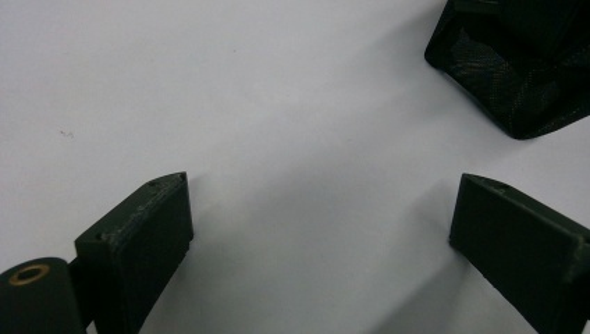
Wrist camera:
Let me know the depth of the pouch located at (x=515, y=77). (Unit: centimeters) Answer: Approximately 10.5 cm
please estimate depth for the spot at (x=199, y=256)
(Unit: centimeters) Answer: Approximately 10.0 cm
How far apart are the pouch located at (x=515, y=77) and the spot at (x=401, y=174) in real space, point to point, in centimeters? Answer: Approximately 5.2 cm
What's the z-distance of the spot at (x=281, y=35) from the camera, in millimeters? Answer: Approximately 146 mm
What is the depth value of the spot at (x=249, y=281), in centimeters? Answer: Approximately 9.6 cm
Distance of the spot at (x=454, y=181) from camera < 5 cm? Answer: No
